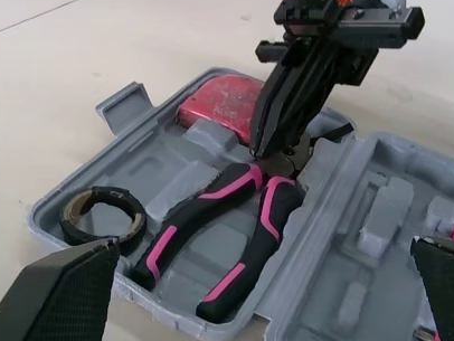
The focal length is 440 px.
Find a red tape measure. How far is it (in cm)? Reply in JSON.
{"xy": [224, 100], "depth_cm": 30.4}
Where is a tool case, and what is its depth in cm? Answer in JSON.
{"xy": [323, 327], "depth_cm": 20.3}
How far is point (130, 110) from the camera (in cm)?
27.2
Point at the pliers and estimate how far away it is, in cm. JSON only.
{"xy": [194, 212], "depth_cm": 23.2}
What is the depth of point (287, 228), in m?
0.237
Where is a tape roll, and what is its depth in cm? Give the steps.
Position in the image: (139, 217)
Edge pixels: (61, 209), (145, 225)
Size in the image = sqrt((145 - 61)^2 + (225 - 209)^2) = 86 px
Actual size ≈ 4.3 cm
Distance from the camera = focal length * actual size / size in the image = 440 * 4.3 / 86 = 22.0 cm
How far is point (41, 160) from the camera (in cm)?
27.5
